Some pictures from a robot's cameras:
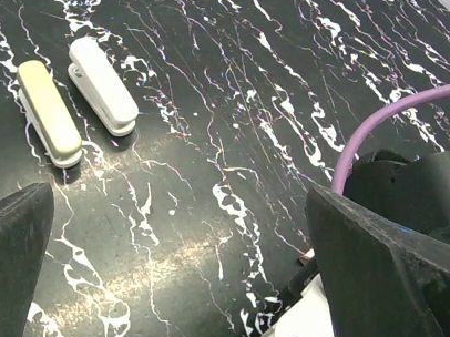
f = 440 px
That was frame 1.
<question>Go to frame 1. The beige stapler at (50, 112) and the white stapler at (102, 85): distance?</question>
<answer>Approximately 61 mm</answer>
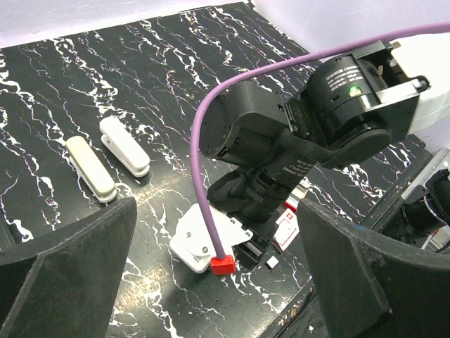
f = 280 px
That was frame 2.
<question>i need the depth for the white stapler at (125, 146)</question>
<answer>Approximately 433 mm</answer>
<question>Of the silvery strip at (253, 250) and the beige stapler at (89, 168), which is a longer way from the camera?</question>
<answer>The beige stapler</answer>
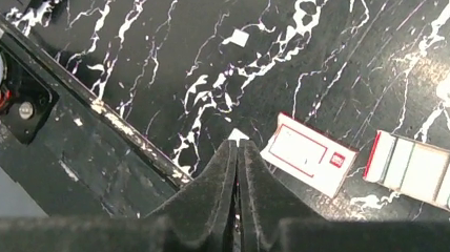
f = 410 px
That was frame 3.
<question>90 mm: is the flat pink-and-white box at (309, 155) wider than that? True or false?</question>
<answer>False</answer>
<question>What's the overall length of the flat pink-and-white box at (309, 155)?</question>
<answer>Approximately 64 mm</answer>
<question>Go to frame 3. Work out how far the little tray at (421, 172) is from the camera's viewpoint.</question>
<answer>Approximately 294 mm</answer>
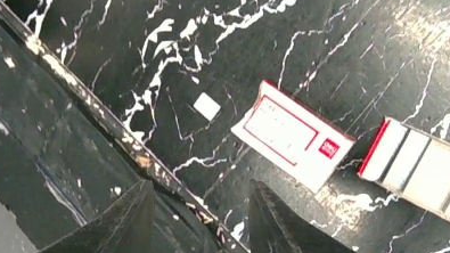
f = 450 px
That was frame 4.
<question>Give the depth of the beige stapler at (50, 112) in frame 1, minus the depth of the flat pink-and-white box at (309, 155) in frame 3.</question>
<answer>89 mm</answer>
